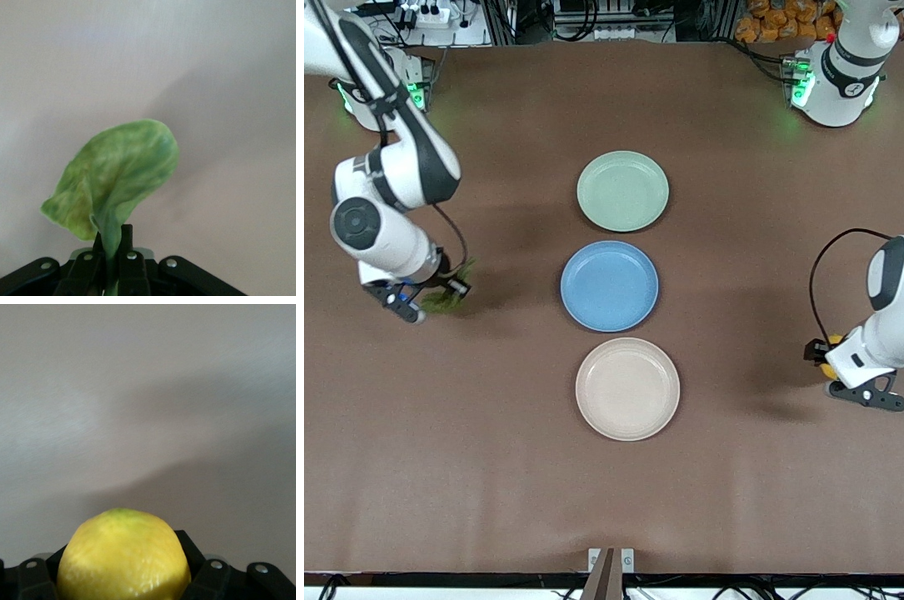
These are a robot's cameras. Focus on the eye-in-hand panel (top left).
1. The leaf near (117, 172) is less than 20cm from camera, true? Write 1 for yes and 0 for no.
1
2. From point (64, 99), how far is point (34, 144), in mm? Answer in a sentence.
Taking depth into account, point (64, 99) and point (34, 144) are 48mm apart.
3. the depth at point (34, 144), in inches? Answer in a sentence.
From the lens, point (34, 144) is about 7.9in away.
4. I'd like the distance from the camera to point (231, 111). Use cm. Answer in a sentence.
Point (231, 111) is at a depth of 20.9cm.
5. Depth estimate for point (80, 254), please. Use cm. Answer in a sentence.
The camera sees point (80, 254) at a depth of 11.7cm.
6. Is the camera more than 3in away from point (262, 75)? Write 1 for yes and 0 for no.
1
